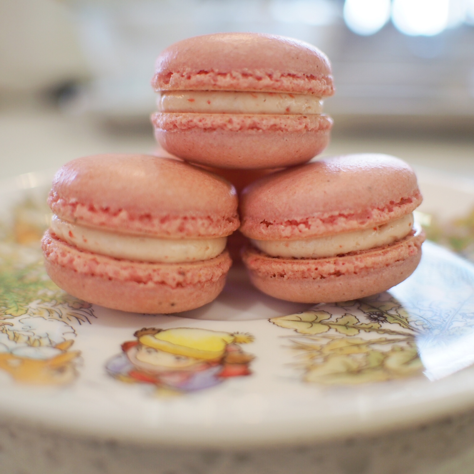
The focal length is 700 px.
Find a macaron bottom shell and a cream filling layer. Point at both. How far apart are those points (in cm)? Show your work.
Macaron bottom shell: at (134, 280), depth ≈ 16.4 cm
Cream filling layer: at (137, 244), depth ≈ 16.4 cm
Offset in the image plane ≈ 0.9 cm
Depth offset = 16.4 − 16.4 = 0.0 cm
Total distance = √(offset in the image plane² + depth offset²) = √(0.9² + 0.0²) = 0.9 cm
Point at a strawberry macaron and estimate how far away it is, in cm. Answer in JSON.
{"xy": [139, 232], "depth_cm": 16.0}
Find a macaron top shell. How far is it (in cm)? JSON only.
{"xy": [144, 197], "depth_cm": 15.8}
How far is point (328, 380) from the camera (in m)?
0.140
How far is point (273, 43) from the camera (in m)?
0.169
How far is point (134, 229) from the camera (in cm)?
15.9
